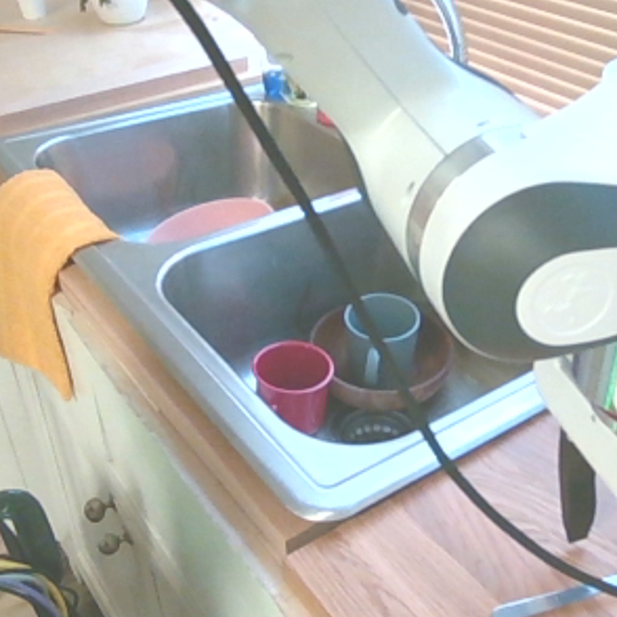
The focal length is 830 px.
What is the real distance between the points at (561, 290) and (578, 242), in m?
0.022
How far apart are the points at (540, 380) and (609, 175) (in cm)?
24.0
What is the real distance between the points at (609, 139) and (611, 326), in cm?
7.5
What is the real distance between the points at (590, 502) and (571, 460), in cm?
4.0
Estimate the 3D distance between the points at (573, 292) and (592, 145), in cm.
5.8
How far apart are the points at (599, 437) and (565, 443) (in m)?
0.062
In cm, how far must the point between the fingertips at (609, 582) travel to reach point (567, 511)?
5.1
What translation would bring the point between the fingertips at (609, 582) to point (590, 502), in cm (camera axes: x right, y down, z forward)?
-0.8, -4.9, 1.5
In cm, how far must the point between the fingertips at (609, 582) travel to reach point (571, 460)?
8.4
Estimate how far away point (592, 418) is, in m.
0.483
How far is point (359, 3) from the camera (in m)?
0.366
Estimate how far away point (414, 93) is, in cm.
40.2
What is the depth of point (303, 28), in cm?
36.4
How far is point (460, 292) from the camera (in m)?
0.334
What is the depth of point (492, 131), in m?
0.356
